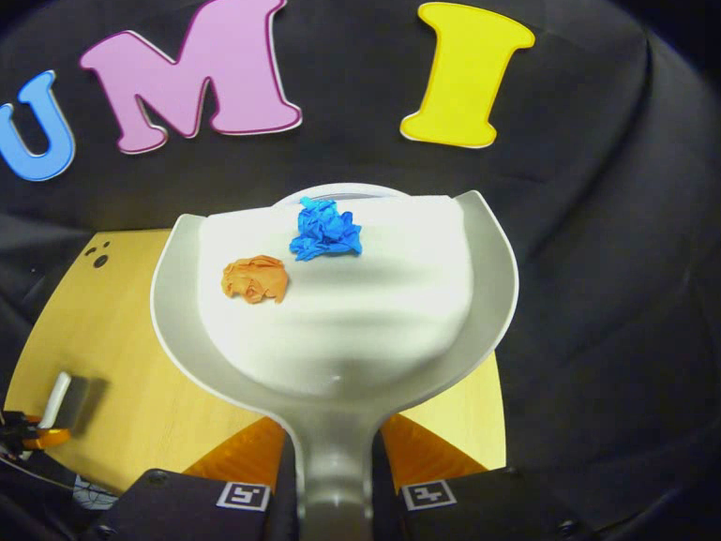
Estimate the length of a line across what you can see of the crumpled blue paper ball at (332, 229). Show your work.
Real size ≈ 4.0 cm
Endpoints: (297, 229), (360, 229)
Apparent size = 360 - 297 = 63 px
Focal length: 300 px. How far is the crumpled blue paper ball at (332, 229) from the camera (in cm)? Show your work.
Depth = focal length · real size / apparent size = 300 · 4.0 / 63 = 19.0 cm
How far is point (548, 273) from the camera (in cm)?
62.6
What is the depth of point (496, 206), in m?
0.516
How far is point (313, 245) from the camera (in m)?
0.184
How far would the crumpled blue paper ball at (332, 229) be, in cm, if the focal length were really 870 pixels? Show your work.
Depth = focal length · real size / apparent size = 870 · 4.0 / 63 = 55.2 cm
